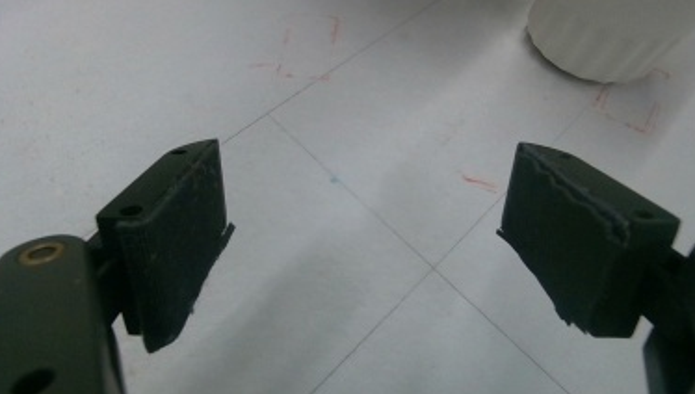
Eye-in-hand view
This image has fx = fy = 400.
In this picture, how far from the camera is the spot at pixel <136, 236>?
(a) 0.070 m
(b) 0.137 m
(a)

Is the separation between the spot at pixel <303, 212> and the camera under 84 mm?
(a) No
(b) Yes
(a)

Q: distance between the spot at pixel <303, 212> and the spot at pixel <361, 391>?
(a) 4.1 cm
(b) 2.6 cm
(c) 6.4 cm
(c)

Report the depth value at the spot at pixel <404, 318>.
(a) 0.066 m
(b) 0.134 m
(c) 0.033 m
(b)

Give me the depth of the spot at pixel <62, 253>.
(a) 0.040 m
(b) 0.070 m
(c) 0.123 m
(b)

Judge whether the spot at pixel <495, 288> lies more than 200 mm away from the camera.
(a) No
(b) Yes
(a)

